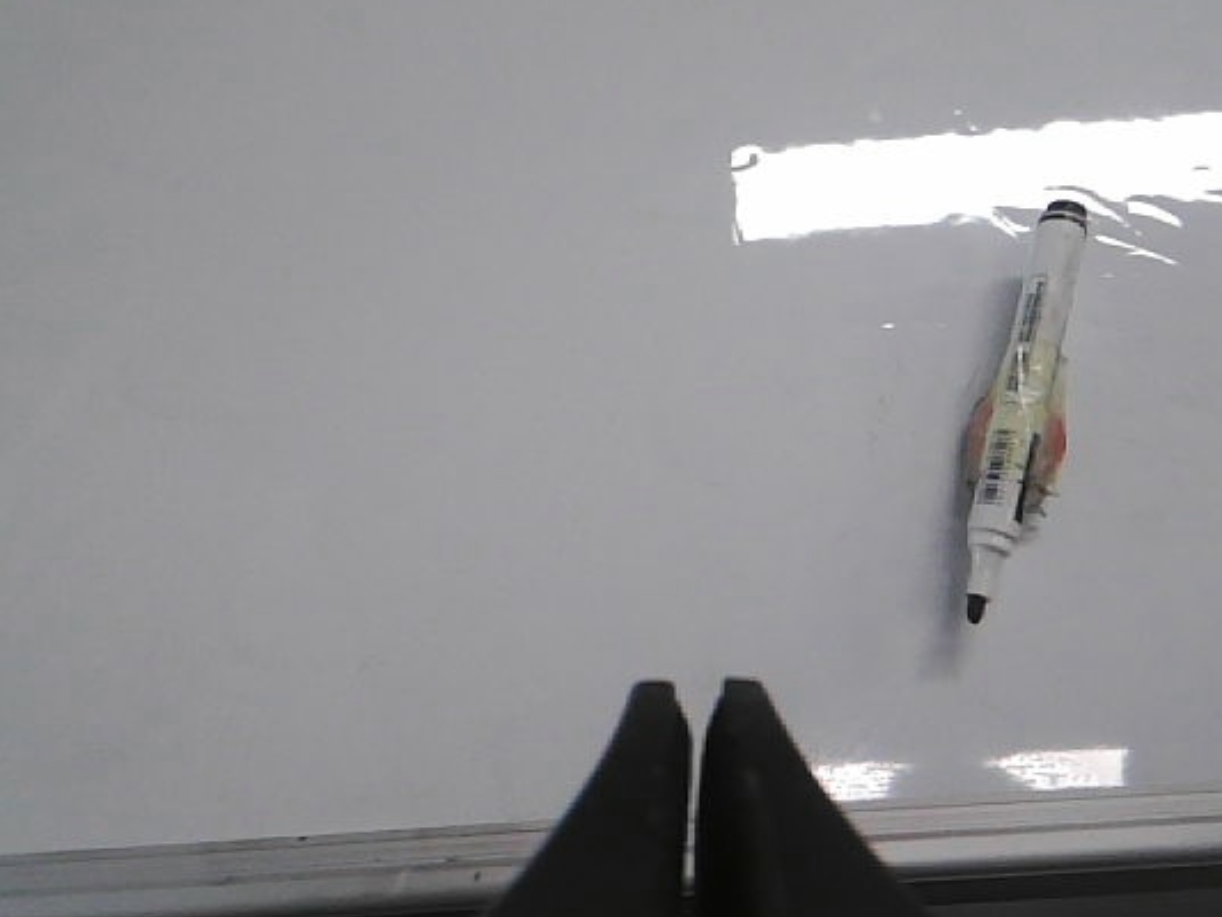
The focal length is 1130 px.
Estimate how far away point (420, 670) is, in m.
0.323
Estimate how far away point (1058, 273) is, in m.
0.347
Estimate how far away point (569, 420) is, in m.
0.351
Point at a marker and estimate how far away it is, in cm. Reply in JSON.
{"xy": [1019, 429], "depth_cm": 33.1}
